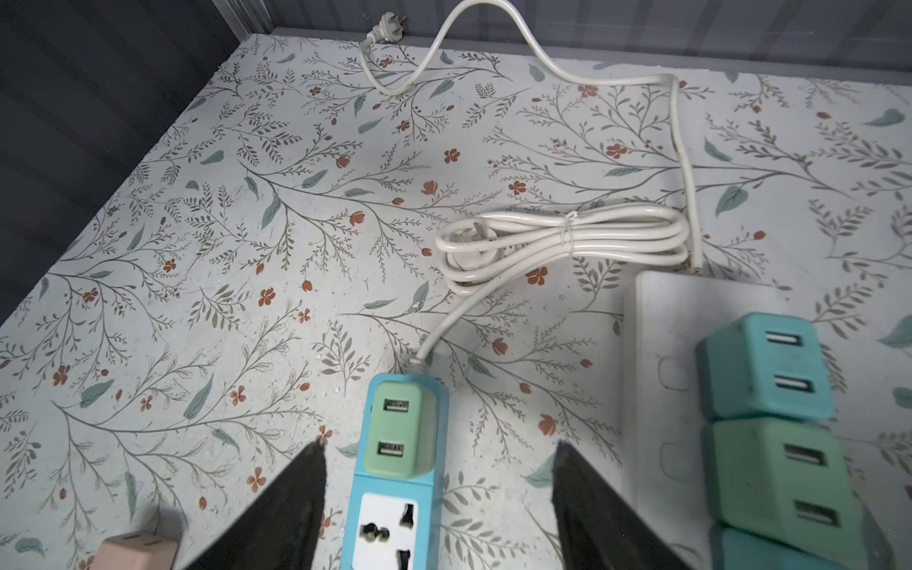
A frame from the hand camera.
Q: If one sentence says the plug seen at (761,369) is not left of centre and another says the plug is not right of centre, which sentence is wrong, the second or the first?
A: the second
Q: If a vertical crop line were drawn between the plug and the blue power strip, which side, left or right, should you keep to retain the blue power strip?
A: left
